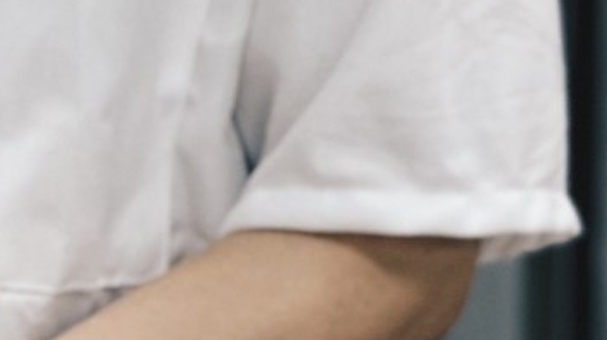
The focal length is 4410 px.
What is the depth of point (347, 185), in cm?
195.8
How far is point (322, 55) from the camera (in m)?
1.984
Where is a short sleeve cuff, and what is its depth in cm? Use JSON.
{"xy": [411, 212], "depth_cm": 196.2}
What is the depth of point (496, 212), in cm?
197.7
